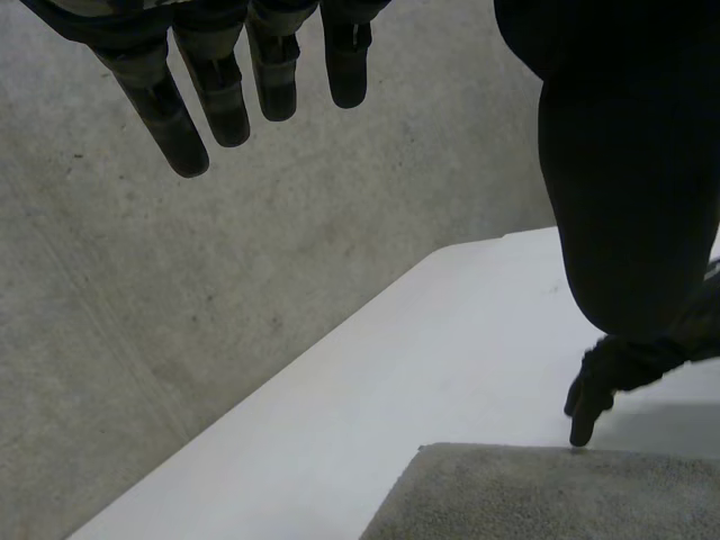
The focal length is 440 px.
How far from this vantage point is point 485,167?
3.812 ft

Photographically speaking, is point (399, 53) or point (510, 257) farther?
point (399, 53)

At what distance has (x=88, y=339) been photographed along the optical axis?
58.2 cm

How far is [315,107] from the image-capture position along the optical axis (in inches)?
32.85

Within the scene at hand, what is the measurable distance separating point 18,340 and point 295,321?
38.9 centimetres

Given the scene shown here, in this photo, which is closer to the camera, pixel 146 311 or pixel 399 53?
pixel 146 311

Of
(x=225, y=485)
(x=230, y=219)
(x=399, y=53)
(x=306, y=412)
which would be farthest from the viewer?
(x=399, y=53)

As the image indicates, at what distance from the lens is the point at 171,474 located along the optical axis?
578 mm

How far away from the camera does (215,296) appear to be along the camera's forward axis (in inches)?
27.24

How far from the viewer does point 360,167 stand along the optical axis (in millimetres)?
895

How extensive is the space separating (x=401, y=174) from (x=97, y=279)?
621mm

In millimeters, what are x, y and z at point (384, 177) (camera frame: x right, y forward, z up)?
(49, 933, 204)

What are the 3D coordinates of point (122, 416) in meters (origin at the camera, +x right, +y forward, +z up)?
(-0.327, 0.600, -0.196)

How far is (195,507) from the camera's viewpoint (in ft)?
1.579

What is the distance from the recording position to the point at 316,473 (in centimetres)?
44.2

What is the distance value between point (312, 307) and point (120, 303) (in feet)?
1.024

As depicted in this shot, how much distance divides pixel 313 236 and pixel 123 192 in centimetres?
31.8
